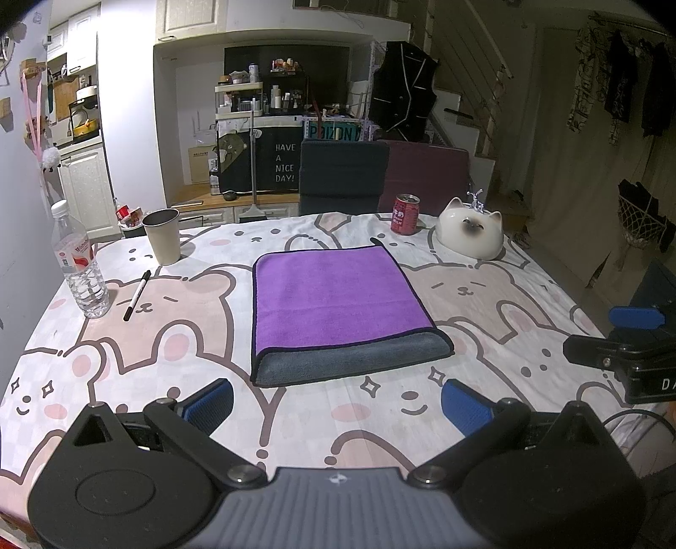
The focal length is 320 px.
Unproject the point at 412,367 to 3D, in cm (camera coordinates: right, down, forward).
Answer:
(10.9, 8.5, 44.4)

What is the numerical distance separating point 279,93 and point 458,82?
51.02 inches

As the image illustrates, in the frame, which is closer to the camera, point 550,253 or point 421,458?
point 421,458

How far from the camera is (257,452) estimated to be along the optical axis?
328 mm

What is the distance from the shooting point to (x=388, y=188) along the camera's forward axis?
194.7 centimetres

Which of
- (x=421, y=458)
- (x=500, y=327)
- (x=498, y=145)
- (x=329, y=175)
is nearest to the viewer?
(x=421, y=458)

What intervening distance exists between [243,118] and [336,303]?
1.888 metres

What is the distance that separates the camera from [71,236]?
1.184 ft

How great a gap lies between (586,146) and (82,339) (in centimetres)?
317.9

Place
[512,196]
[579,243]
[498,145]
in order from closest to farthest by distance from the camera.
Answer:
[579,243] → [498,145] → [512,196]

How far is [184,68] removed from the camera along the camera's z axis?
1.695 metres

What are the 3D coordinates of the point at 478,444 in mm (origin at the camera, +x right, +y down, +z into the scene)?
(36, 35, 70)

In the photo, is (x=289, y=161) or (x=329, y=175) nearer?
(x=329, y=175)

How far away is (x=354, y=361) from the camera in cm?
42.9

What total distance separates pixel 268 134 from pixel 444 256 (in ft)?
5.729

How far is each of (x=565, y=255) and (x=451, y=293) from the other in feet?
8.379

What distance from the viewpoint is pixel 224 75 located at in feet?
5.812

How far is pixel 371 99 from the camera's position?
174.9 centimetres

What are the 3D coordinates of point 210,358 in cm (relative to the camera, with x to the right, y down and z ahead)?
(-18.3, 7.2, 42.6)

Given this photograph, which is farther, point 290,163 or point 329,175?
point 290,163

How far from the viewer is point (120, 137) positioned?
152.9 cm

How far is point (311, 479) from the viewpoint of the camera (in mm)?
58

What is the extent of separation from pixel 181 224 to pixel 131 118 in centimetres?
88.1
